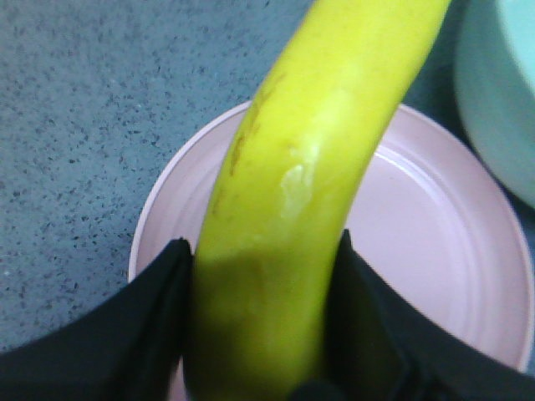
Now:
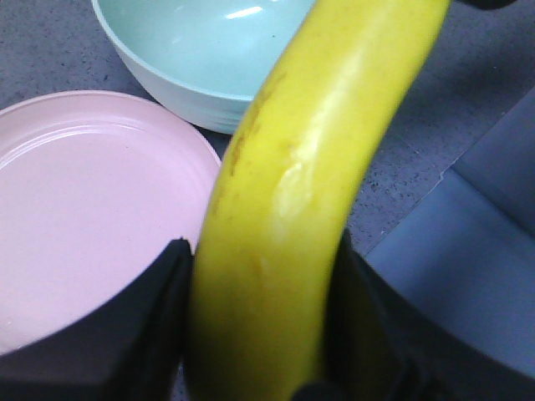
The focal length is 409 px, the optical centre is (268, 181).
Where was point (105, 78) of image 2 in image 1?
hidden
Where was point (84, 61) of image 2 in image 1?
hidden
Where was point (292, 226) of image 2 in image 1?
moved
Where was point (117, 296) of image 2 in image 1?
on the gripper
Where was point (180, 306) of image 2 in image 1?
on the gripper
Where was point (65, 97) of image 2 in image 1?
hidden
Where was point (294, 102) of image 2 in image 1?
moved
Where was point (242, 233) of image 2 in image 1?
moved
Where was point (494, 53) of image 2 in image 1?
out of view
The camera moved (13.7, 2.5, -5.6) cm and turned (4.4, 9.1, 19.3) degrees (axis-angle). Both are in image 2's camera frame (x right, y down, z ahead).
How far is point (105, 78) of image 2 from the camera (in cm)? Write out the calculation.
In image 1: hidden, so can't triangulate
Depth ≈ 33.8 cm
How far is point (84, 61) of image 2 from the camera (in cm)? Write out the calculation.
In image 1: hidden, so can't triangulate
Depth ≈ 34.4 cm
